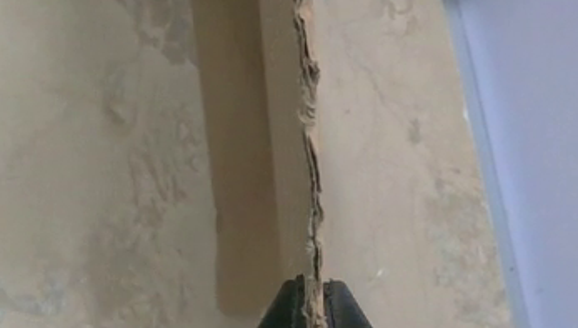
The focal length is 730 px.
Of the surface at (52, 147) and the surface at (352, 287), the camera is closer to the surface at (52, 147).
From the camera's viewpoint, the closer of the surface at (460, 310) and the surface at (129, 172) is the surface at (129, 172).
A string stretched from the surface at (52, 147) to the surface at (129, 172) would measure 5.8 centimeters.
